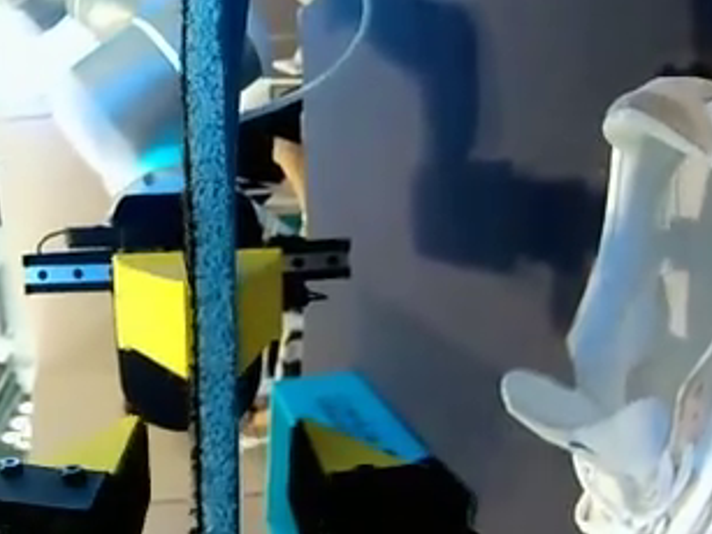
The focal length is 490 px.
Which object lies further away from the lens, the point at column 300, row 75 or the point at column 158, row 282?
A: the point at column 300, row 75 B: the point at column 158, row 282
A: the point at column 300, row 75

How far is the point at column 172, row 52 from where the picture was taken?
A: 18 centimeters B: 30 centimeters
B: 30 centimeters

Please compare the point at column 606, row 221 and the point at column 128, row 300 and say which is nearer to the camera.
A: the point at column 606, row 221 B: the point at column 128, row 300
B: the point at column 128, row 300

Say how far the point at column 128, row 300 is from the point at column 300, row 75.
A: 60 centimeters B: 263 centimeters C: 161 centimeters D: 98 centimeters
C: 161 centimeters

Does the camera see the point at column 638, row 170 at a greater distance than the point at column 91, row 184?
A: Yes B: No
B: No

